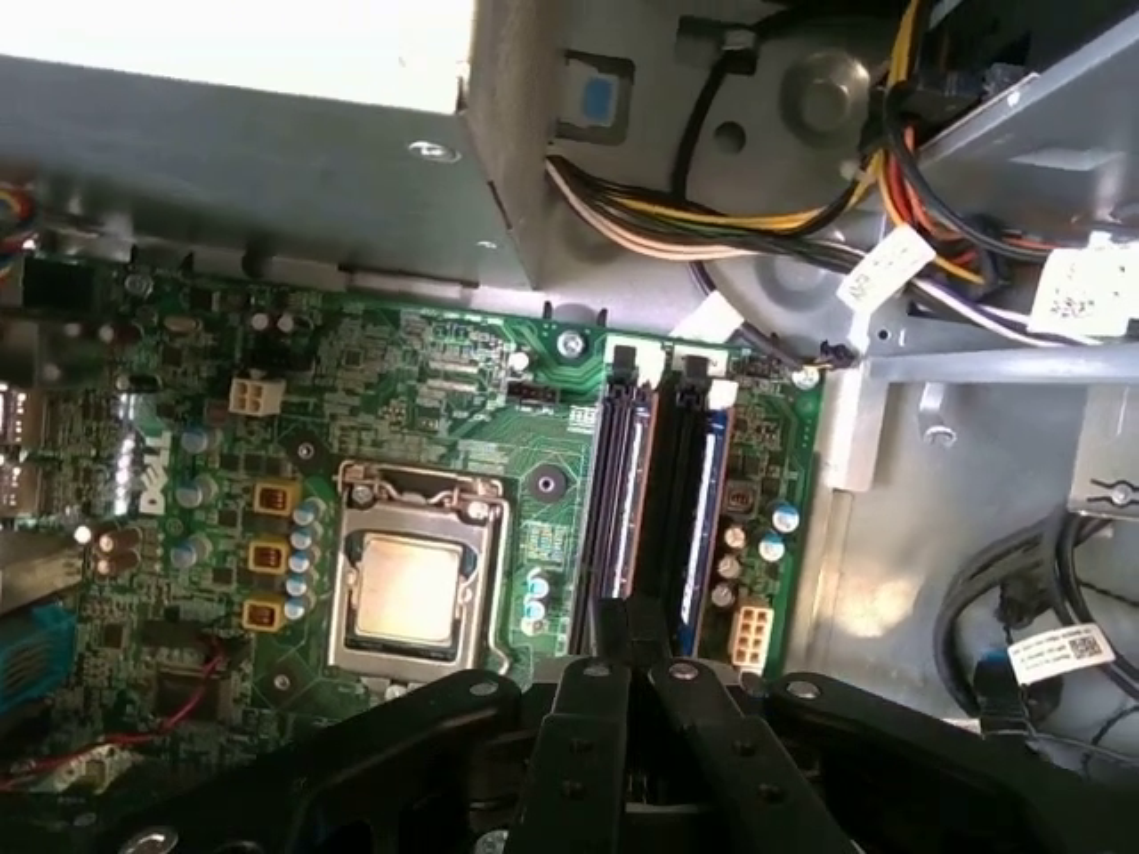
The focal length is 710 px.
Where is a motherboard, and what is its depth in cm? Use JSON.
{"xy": [330, 499], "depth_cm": 21.7}
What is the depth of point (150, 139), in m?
0.10
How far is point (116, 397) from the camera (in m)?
0.22
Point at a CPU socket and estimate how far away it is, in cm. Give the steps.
Pixel: (417, 596)
Endpoints: (337, 569), (504, 579)
Apparent size = sqrt((504 - 337)^2 + (579 - 569)^2) = 167 px
True size: about 5.2 cm
Depth = focal length * true size / apparent size = 710 * 5.2 / 167 = 22.1 cm
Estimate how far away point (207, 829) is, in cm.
7.5
